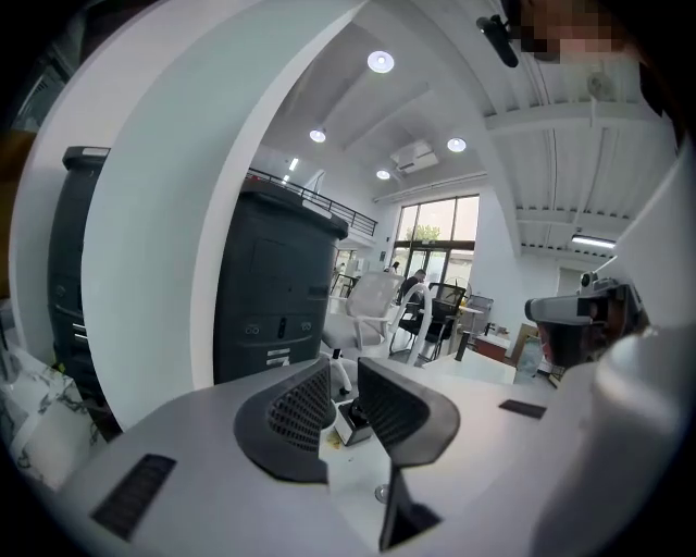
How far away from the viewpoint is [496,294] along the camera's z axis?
3.228m

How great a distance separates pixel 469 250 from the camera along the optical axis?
4233 mm

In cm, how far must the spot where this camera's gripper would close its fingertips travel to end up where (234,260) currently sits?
47.1

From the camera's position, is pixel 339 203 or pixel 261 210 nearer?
pixel 261 210

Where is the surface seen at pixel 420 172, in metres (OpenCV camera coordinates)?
(2.790, -3.954, 5.211)

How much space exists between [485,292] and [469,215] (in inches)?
98.00

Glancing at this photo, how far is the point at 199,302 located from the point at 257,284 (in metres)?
0.269

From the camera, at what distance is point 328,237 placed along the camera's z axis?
670 millimetres

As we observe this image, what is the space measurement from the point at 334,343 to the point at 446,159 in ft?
21.851

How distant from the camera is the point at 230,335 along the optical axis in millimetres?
444

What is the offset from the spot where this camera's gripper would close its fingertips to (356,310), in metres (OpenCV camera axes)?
(0.080, 0.220, 1.243)

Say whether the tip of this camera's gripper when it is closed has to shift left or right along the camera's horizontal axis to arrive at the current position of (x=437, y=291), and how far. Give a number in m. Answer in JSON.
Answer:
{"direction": "right", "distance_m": 1.098}

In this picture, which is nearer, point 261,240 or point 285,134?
point 261,240

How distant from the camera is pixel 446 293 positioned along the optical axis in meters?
1.713

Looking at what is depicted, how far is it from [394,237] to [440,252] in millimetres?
2028

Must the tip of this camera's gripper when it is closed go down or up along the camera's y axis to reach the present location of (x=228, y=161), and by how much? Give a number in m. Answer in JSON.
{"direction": "up", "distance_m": 0.222}

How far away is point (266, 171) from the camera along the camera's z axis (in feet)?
15.654

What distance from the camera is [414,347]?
312 mm

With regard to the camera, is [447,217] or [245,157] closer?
[245,157]

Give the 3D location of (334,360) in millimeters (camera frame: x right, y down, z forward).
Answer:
(-82, 606, 1125)

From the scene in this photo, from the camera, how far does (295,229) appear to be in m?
0.537

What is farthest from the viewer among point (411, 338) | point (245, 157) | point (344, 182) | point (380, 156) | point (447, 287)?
point (344, 182)

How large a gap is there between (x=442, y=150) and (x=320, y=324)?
6.266m

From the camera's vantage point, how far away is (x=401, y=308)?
48.9cm

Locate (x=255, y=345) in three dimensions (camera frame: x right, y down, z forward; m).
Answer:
(-0.314, 0.234, 0.505)

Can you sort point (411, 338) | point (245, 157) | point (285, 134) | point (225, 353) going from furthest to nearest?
point (285, 134), point (411, 338), point (225, 353), point (245, 157)

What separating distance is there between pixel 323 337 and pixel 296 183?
6126mm
